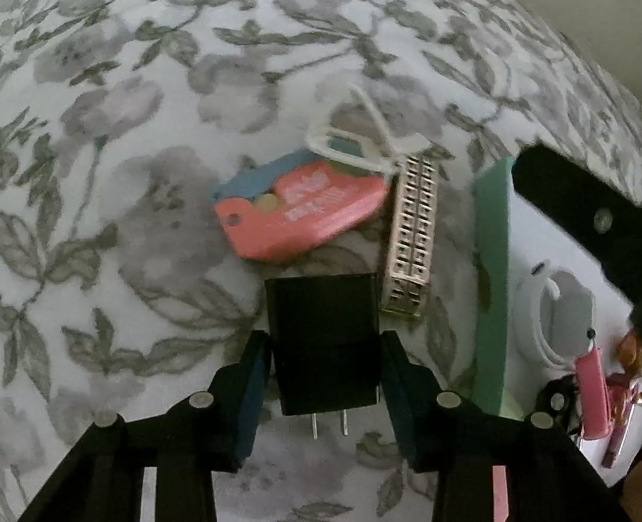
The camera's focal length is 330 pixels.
Straight-line distance, the patterned rectangular box @ (x=415, y=232) to the black plug adapter @ (x=322, y=332): 0.064 metres.
In camera coordinates, the surface at (x=478, y=424) has a depth of 0.064 metres.
The z-distance from the camera to the surface at (x=225, y=70) is 0.155 metres.
The estimated distance from the surface at (x=389, y=170) to the pink tag @ (x=301, y=216) is 0.044 metres.
From the viewpoint of this photo, the floral bedspread @ (x=75, y=116) is 0.134 metres away.
Of the patterned rectangular box @ (x=415, y=232) and the black plug adapter @ (x=322, y=332), the shallower in depth is the black plug adapter.
